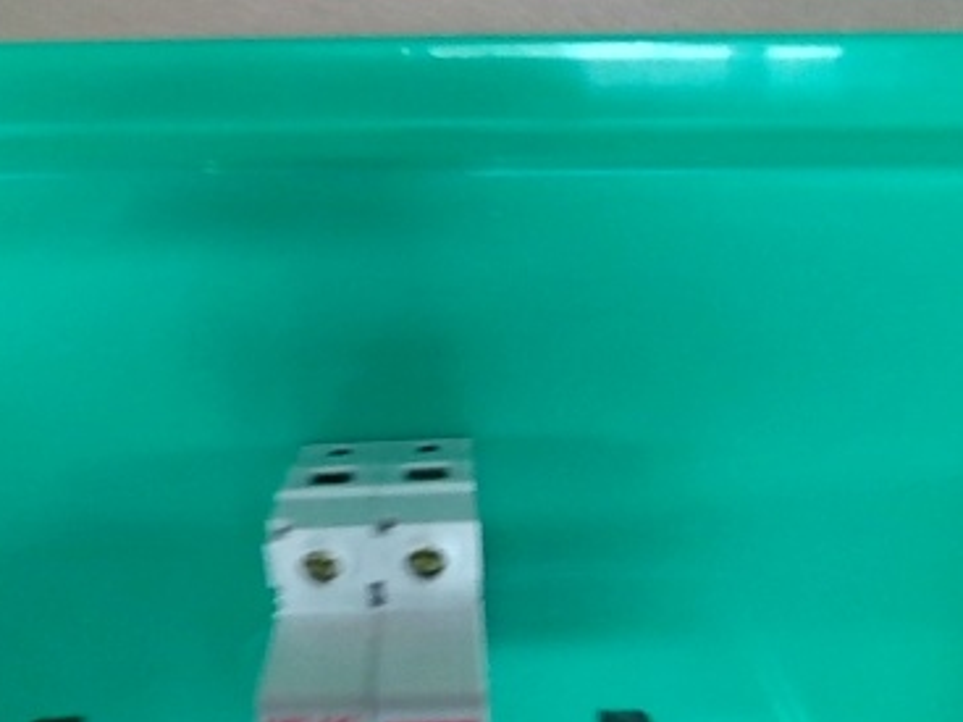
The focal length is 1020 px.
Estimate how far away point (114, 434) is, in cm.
21.1
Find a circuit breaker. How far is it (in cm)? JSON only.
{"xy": [376, 678], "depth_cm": 15.9}
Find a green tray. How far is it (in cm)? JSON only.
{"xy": [830, 345], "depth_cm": 19.8}
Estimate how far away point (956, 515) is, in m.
0.208
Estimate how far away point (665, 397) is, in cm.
20.3
